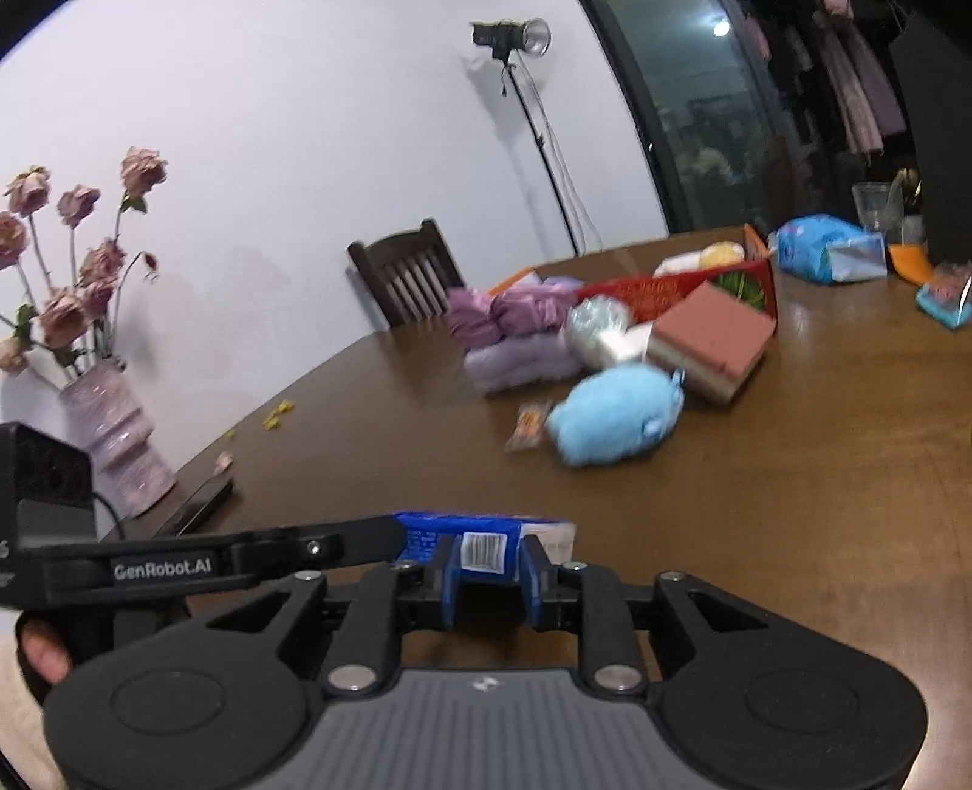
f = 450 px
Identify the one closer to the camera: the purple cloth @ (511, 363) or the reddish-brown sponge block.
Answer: The reddish-brown sponge block.
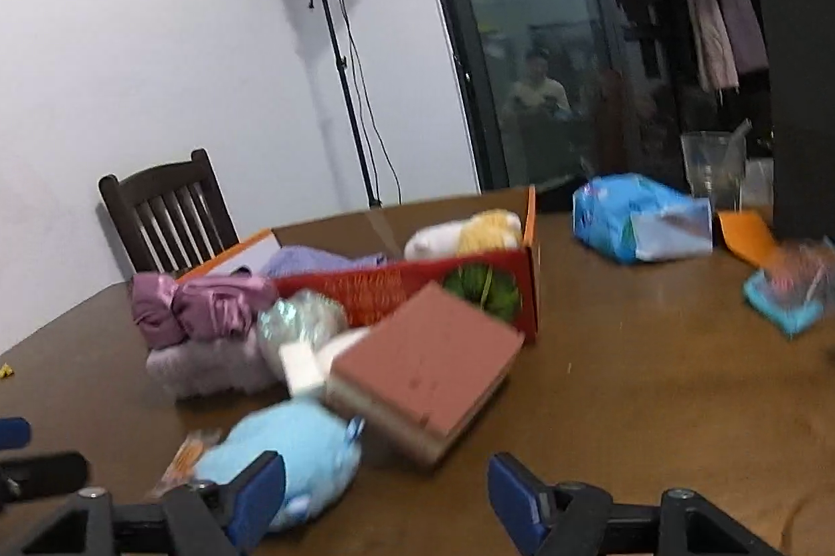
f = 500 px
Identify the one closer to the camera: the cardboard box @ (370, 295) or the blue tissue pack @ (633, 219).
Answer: The cardboard box.
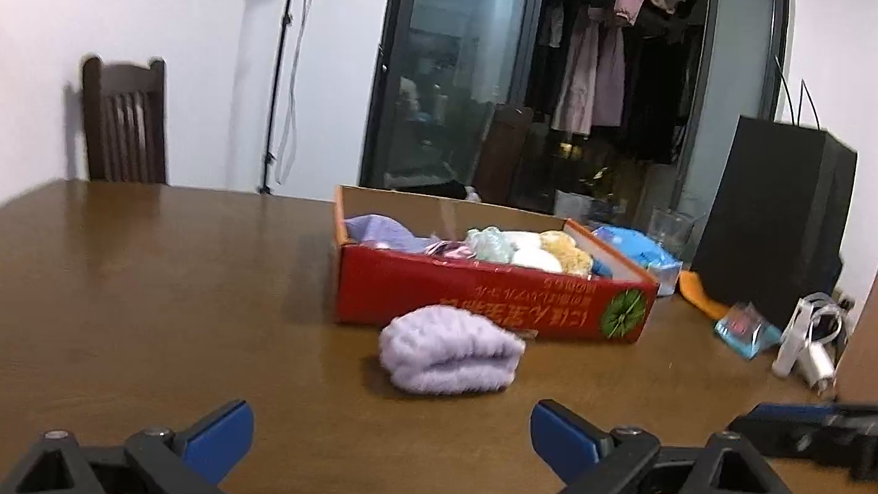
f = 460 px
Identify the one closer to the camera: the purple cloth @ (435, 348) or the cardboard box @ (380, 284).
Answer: The purple cloth.
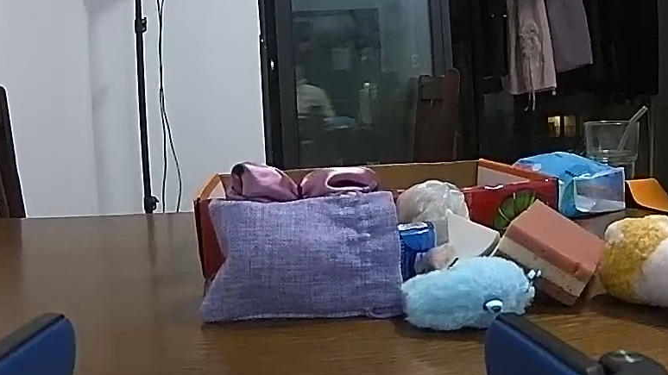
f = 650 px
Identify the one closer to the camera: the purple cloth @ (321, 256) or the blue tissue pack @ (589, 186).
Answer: The purple cloth.
